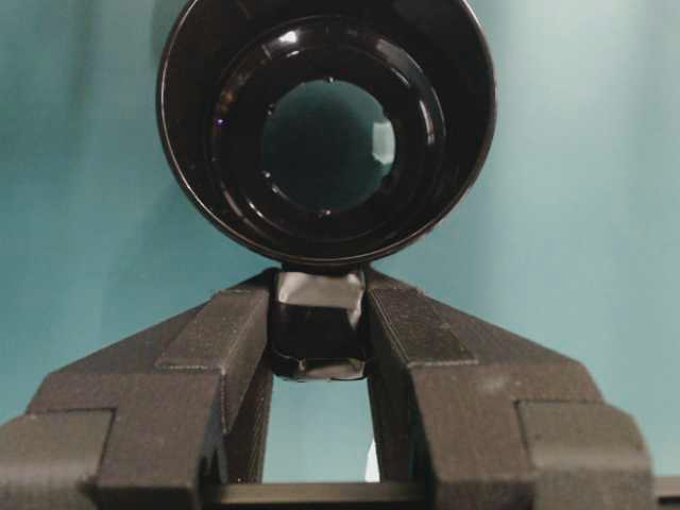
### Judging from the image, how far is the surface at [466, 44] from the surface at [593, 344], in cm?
11.4 centimeters

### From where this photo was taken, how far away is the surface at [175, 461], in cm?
7.4 centimeters

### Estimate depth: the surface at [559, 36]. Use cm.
20.8 centimeters

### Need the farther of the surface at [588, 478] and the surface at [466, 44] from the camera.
the surface at [466, 44]

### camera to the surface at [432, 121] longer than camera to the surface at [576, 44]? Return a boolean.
false

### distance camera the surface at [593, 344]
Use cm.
20.3 centimeters

